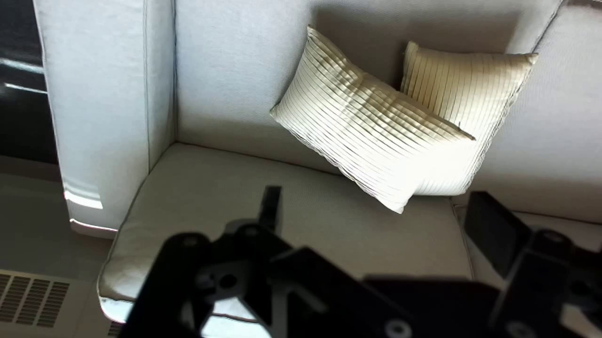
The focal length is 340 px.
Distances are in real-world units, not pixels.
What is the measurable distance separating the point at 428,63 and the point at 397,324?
79.5 cm

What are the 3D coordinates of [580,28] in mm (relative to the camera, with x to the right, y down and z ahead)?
(647, -331, 808)

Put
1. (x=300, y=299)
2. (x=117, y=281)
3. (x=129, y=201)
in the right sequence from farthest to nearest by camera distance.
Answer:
(x=129, y=201), (x=117, y=281), (x=300, y=299)

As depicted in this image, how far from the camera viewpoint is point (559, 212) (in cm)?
109.0

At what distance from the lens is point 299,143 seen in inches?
37.99

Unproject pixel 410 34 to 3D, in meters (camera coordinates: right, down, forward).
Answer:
(0.251, -0.317, 0.809)

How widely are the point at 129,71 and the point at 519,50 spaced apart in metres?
0.908

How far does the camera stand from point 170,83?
87.2 centimetres

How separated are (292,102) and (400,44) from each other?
11.39 inches

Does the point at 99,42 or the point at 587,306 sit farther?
the point at 99,42

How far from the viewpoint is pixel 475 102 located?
0.766 meters

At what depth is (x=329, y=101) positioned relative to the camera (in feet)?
2.497

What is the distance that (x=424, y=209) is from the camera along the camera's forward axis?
3.365 feet

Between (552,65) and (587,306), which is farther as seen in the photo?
(552,65)

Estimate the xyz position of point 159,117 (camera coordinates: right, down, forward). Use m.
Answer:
(-0.361, -0.131, 0.863)

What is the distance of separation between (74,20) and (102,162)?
0.341 meters

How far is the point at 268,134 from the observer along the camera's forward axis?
954 mm

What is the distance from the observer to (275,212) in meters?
0.134

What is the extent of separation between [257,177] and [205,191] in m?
0.150

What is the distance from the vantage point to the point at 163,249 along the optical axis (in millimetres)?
104

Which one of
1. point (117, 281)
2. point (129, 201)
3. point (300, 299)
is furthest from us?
point (129, 201)

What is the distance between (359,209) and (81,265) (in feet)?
2.708
